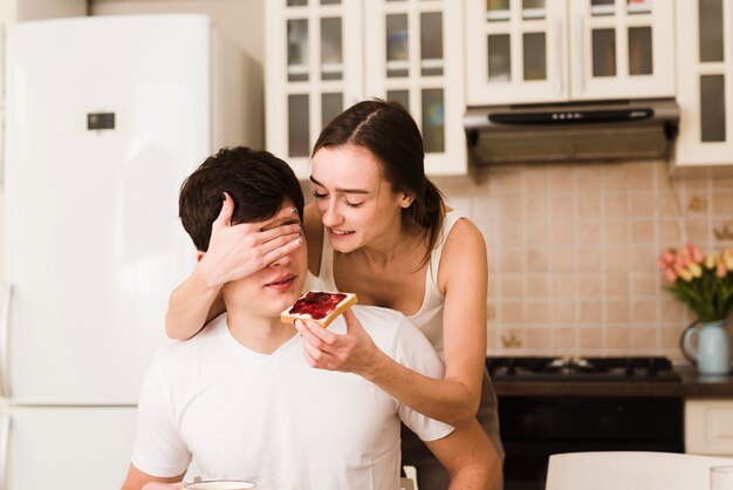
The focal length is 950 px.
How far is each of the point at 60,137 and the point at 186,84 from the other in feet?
1.37

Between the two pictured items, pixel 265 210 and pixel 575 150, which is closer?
pixel 265 210

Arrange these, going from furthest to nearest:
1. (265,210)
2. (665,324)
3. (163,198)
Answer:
(665,324), (163,198), (265,210)

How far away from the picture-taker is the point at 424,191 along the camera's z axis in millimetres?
1846

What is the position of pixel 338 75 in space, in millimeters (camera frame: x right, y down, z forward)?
(-92, -564, 3172)

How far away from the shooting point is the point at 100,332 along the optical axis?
9.30ft

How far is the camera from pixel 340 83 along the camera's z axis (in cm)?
315

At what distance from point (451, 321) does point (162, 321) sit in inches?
52.3

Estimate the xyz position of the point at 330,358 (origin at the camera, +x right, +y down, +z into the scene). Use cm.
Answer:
(-5, 16, 131)

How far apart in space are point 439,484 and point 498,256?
4.44 ft

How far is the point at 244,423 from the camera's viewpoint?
5.16 ft

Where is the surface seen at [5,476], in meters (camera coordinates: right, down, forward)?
(-1.09, 0.70, 2.86)

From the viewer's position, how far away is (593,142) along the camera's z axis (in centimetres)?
319

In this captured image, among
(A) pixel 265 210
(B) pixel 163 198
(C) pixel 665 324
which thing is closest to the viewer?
(A) pixel 265 210

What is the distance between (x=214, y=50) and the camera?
2.91 m

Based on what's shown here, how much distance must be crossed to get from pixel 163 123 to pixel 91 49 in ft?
1.05

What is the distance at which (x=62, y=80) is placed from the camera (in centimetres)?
289

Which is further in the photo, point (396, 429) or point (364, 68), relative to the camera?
point (364, 68)

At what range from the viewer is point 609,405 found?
9.34ft

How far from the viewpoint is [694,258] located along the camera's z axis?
3055 millimetres

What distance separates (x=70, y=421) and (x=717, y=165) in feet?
7.01

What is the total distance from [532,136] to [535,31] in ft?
1.12

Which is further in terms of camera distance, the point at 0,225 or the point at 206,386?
the point at 0,225
